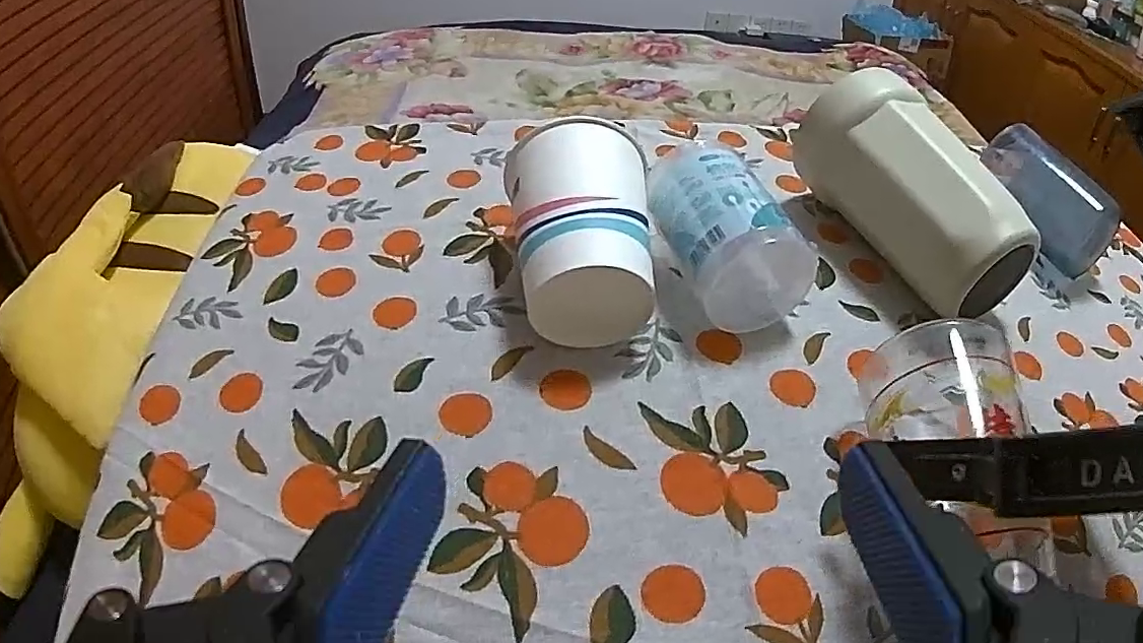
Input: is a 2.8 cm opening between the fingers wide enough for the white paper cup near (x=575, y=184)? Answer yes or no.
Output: no
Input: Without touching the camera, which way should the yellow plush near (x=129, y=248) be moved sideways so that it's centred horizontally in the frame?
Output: right
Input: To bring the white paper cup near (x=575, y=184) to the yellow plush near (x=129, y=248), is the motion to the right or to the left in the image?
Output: left
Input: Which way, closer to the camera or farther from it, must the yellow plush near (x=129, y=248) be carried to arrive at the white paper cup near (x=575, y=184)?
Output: closer
